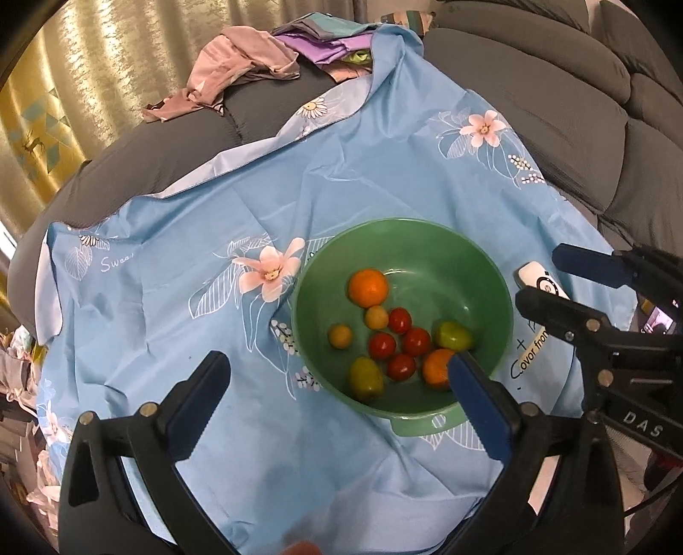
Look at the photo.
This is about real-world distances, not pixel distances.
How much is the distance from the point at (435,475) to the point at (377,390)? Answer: 10.9 centimetres.
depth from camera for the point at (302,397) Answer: 25.0 centimetres.
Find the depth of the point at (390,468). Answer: 18.8 centimetres.
